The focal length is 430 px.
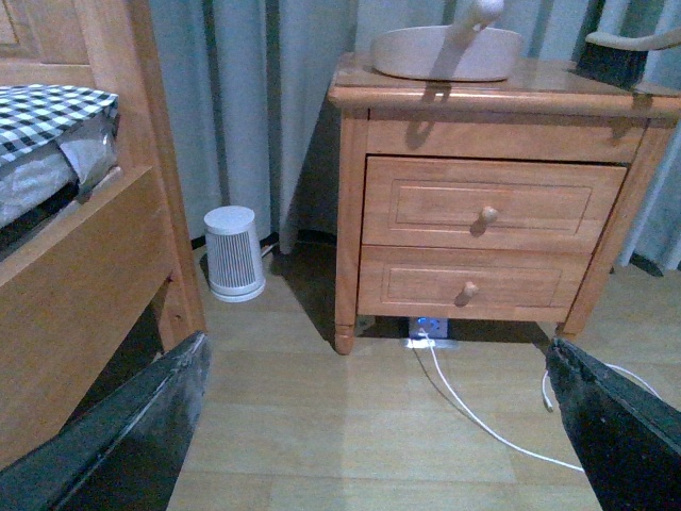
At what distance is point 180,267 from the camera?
63.7 centimetres

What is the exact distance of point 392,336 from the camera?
0.858 metres

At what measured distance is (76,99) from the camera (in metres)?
0.447

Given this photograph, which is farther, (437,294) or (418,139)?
(437,294)

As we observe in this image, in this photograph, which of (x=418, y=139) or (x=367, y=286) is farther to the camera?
(x=367, y=286)

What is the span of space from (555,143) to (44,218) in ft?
2.090

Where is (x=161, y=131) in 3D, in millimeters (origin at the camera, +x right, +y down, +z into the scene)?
(-235, -171, 556)

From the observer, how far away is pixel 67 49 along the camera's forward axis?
1.597 ft

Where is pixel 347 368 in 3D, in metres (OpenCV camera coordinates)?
(0.014, 0.198, 0.786)

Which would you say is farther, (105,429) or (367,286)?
(367,286)

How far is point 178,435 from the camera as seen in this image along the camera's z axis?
0.274ft

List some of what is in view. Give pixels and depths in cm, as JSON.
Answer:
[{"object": "checked pillow", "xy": [43, 112], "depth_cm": 40.2}, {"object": "power strip", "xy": [428, 328], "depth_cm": 86.8}]

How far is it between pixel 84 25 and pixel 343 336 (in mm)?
608

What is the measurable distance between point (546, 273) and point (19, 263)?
724mm

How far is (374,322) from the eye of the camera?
89.5cm

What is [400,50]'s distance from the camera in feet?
1.955

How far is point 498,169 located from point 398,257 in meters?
0.211

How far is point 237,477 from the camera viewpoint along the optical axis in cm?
61.4
